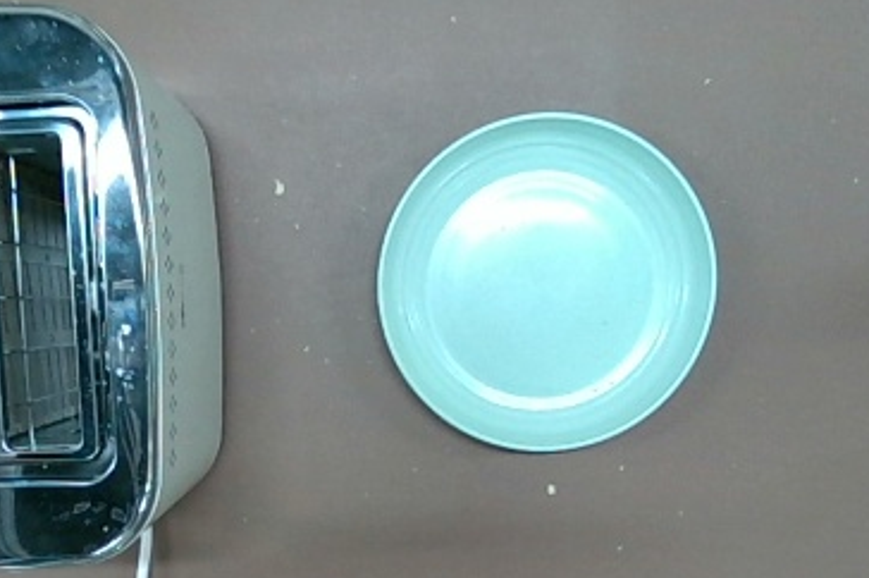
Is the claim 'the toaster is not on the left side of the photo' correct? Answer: no
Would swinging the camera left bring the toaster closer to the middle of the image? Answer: yes
